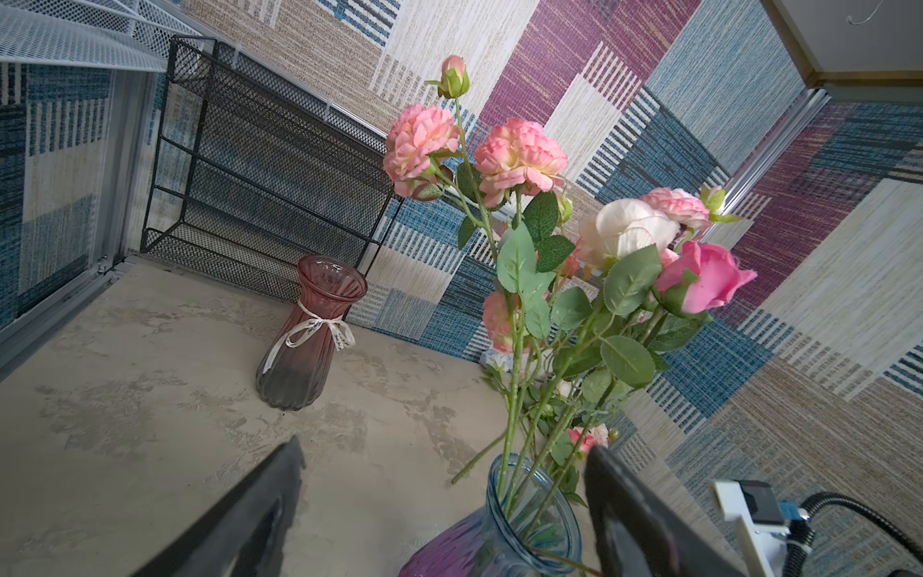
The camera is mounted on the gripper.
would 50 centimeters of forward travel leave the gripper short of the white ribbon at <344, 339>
no
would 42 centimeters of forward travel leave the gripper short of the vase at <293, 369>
no
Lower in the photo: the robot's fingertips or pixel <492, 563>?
pixel <492, 563>
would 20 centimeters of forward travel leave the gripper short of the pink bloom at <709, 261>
no
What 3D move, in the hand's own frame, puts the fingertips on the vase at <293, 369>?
left: 21.4 centimeters; down: 23.3 centimeters; forward: 30.7 centimeters
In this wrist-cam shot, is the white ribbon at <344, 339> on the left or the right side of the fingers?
left
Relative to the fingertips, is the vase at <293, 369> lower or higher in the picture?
higher
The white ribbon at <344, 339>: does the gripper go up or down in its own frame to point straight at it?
down
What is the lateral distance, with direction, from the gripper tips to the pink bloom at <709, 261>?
right: 20.9 centimeters
